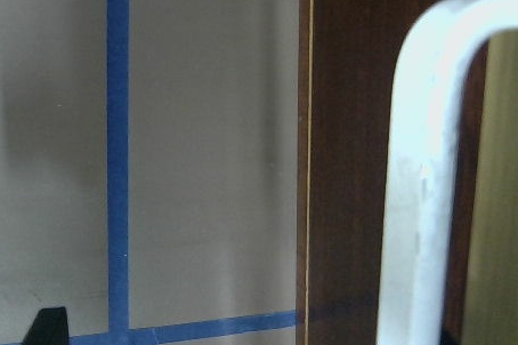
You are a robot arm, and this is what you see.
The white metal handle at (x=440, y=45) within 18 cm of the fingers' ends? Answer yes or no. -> Yes
